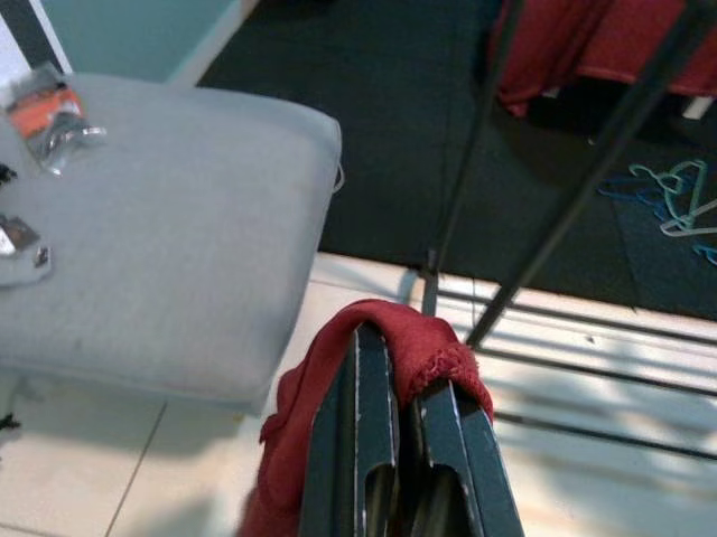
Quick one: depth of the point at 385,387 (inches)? 3.0 inches from the camera.
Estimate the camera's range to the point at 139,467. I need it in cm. It's roughly 77.9 centimeters from the lens.
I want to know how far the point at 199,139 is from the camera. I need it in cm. It's about 72.1 centimeters away.
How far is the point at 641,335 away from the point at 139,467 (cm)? They're about 106.6 centimeters apart.
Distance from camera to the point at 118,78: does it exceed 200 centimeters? no
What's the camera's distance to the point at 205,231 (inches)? About 24.0 inches from the camera.
